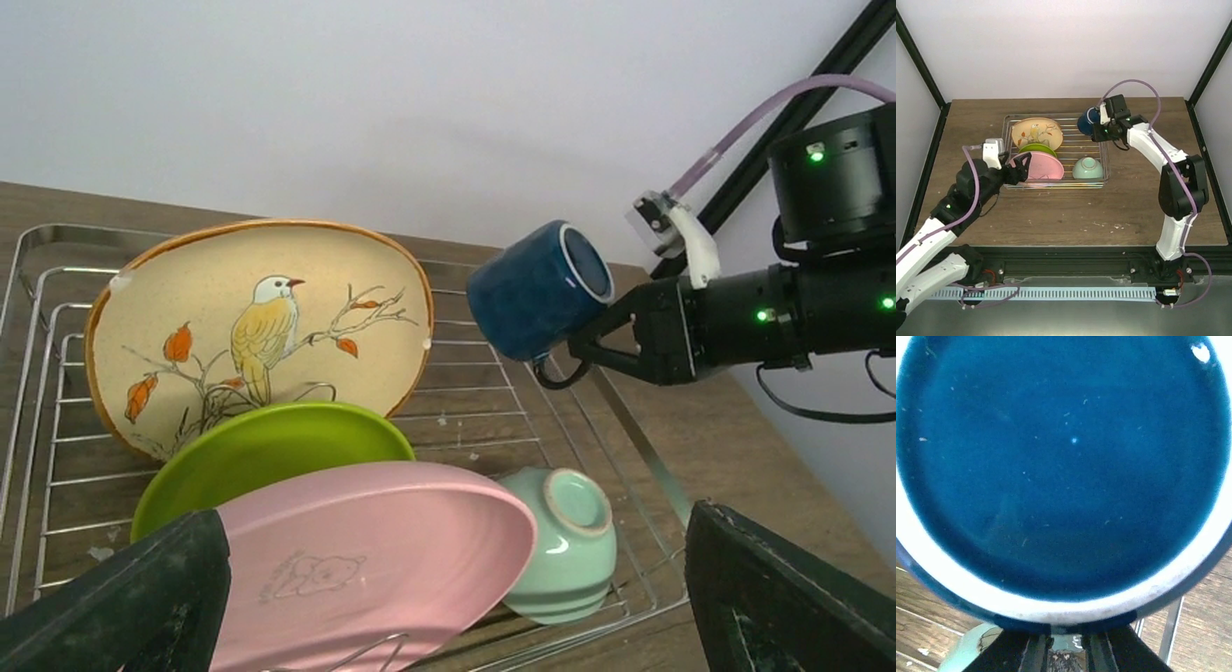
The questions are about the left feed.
lateral gap from the fingertips to the pink plate @ (364, 561): 43 mm left
lateral gap from the fingertips to the mug @ (539, 287): 60 mm right
fingertip plane to the mug @ (539, 287): 298 mm
Cam view up-or-down from the tool axis for the pink plate @ (364, 561): down
gripper advance to level with the pink plate @ (364, 561): 118 mm
